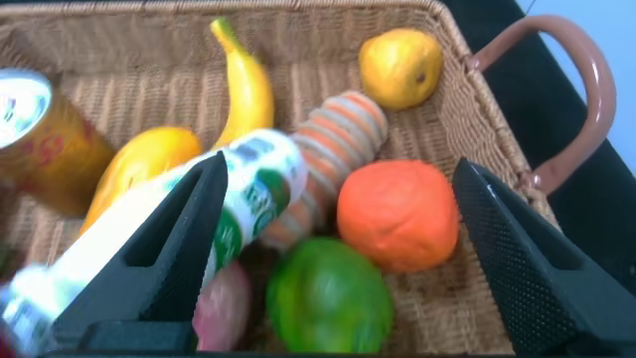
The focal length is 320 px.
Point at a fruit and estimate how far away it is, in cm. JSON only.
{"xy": [398, 214], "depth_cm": 18.4}
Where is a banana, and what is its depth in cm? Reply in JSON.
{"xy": [250, 115], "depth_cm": 25.6}
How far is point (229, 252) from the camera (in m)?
0.145
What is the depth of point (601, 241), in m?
0.251
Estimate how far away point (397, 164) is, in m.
0.200
